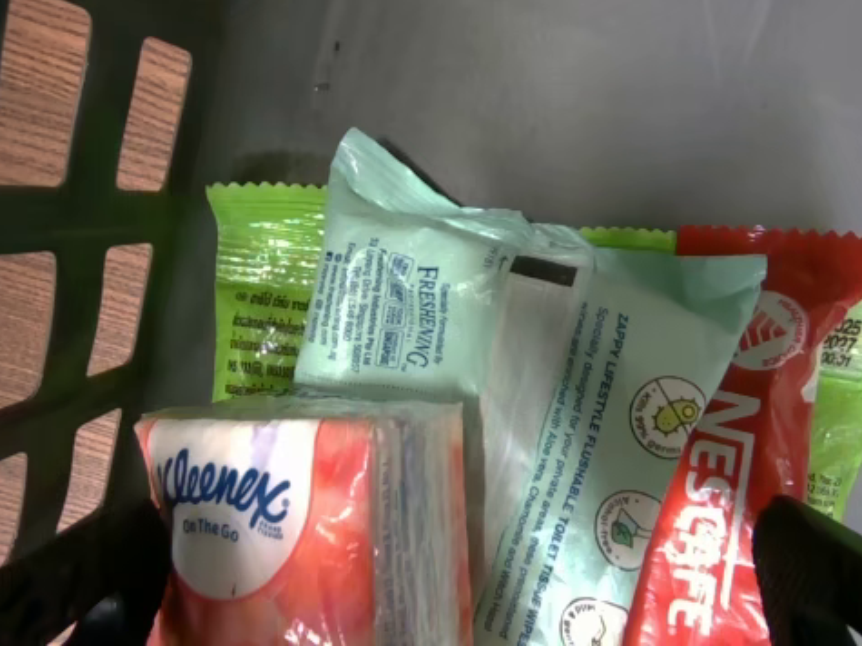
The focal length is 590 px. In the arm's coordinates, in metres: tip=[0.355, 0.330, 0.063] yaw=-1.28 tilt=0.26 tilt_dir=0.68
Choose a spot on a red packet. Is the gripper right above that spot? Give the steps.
Red packet: pixel (743, 465)
Spot straight below the gripper: (459, 524)
Gap right in the image ≈ 0.051 m
Gap up in the image ≈ 0.004 m
Image right, in the arm's axes = (cos(yaw), sin(yaw)) = (cos(-1.28), sin(-1.28)) = (0.287, -0.958)
Image up, in the arm's axes = (-sin(yaw), cos(yaw)) = (0.958, 0.287)
Move = gap right * image right + gap up * image up = 0.051 * (0.287, -0.958) + 0.004 * (0.958, 0.287) = (0.018, -0.048) m
Target = tip + move = (0.355, 0.330) + (0.018, -0.048) = (0.373, 0.282) m
Distance to move = sqrt(0.018^2 + (-0.048)^2) = 0.051 m
Lined up (within 0.02 m)? 0.051 >= 0.02, so no
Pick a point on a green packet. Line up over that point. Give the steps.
Green packet: pixel (267, 213)
Spot straight below the gripper: (459, 524)
Gap right in the image ≈ -0.044 m
Gap up in the image ≈ 0.049 m
Image right, in the arm's axes = (cos(yaw), sin(yaw)) = (cos(-1.28), sin(-1.28)) = (0.287, -0.958)
Image up, in the arm's axes = (-sin(yaw), cos(yaw)) = (0.958, 0.287)
Move = gap right * image right + gap up * image up = -0.044 * (0.287, -0.958) + 0.049 * (0.958, 0.287) = (0.034, 0.056) m
Target = tip + move = (0.355, 0.330) + (0.034, 0.056) = (0.389, 0.386) m
Distance to move = sqrt(0.034^2 + 0.056^2) = 0.066 m
Already lined up (within 0.02 m)? 0.066 >= 0.02, so no
